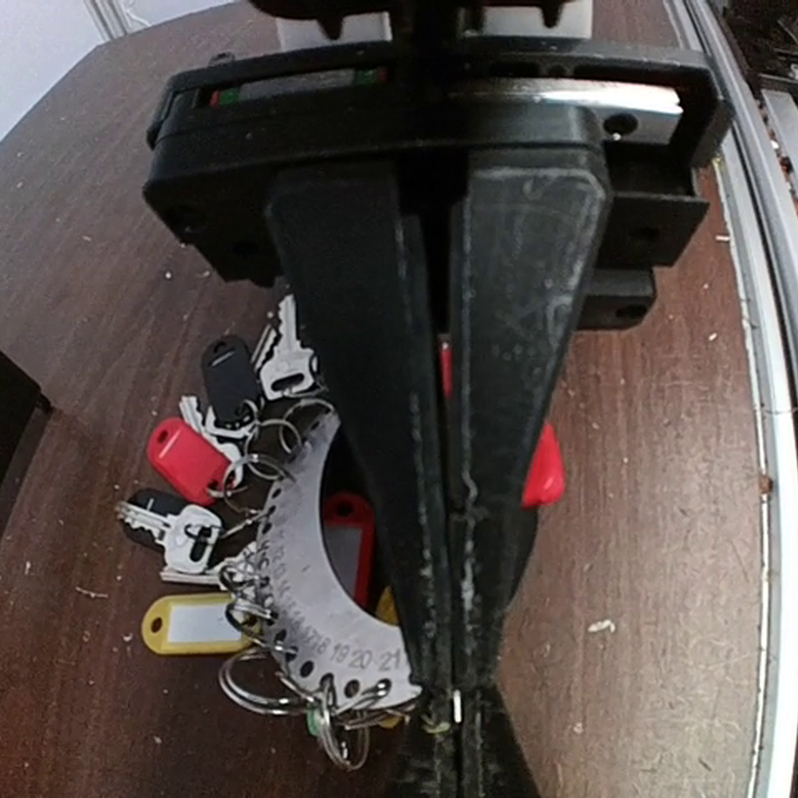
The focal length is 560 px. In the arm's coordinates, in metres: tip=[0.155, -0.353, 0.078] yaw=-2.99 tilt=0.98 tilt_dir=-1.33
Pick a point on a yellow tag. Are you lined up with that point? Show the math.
Yellow tag: pixel (180, 624)
Where the gripper would land if lowered vertically: (493, 707)
Gap right in the image: about -0.106 m
Gap up in the image: about 0.021 m
Image right, in the arm's axes = (cos(yaw), sin(yaw)) = (cos(-2.99), sin(-2.99)) = (-0.989, -0.151)
Image up, in the arm's axes = (-sin(yaw), cos(yaw)) = (0.151, -0.989)
Move = gap right * image right + gap up * image up = -0.106 * (-0.989, -0.151) + 0.021 * (0.151, -0.989) = (0.108, -0.005) m
Target = tip + move = (0.155, -0.353) + (0.108, -0.005) = (0.263, -0.358) m
Length of the move = sqrt(0.108^2 + (-0.005)^2) = 0.108 m
Lined up (within 0.02 m)? 0.108 >= 0.02, so no
